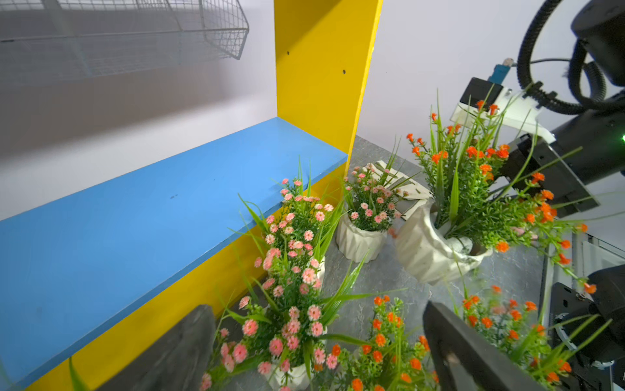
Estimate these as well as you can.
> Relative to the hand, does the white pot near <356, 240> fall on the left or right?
Right.
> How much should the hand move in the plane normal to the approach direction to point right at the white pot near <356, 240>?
7.3 centimetres right and 15.5 centimetres down.
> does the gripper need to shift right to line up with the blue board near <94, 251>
Nope.
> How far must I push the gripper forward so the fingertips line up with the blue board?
Roughly 12.2 centimetres.
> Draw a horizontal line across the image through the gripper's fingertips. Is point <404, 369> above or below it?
Below.
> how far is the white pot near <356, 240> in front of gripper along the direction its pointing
Roughly 24.4 centimetres.
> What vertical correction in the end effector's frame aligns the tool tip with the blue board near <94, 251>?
7.2 centimetres down.
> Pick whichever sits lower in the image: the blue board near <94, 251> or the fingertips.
The fingertips.
